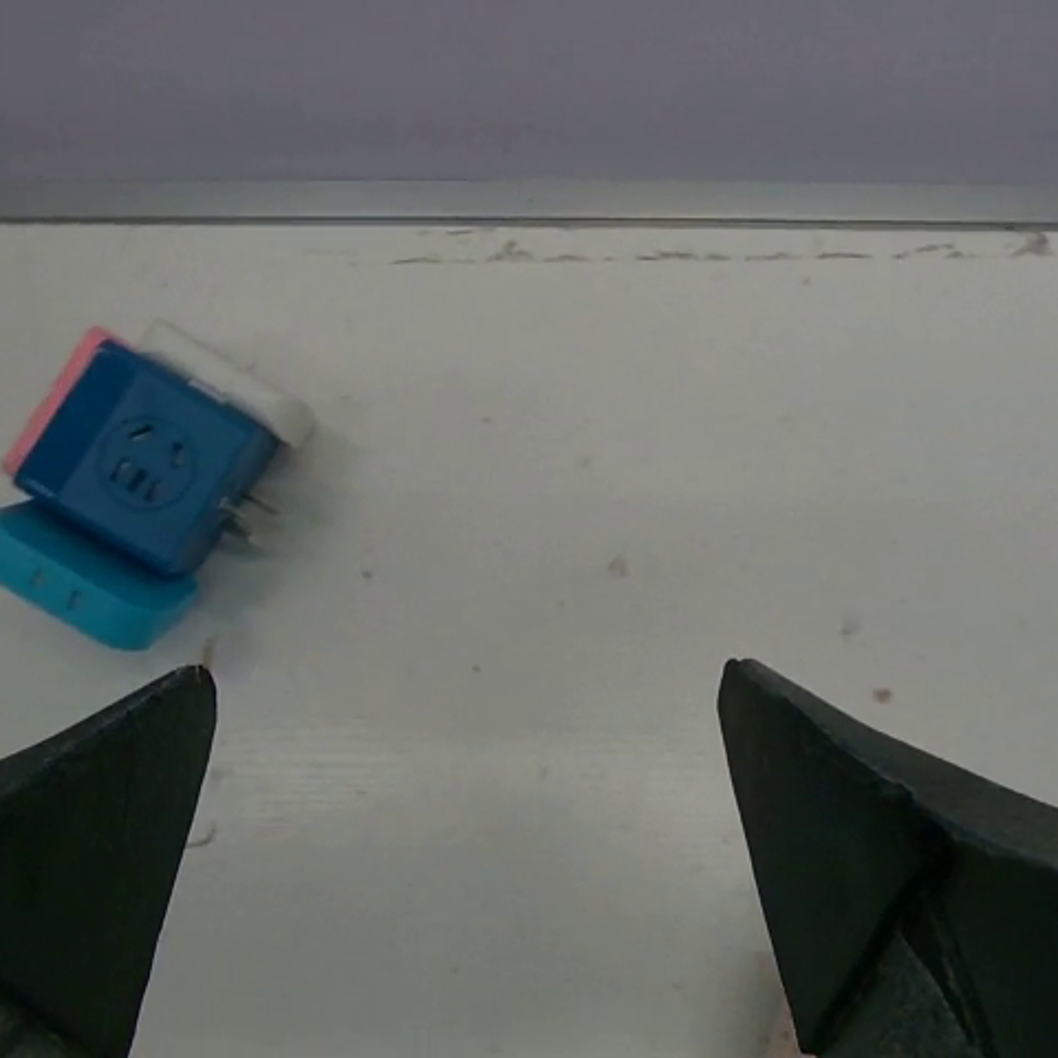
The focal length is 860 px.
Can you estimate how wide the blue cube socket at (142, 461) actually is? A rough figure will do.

6 centimeters.

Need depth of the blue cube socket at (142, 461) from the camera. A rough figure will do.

28 centimeters.

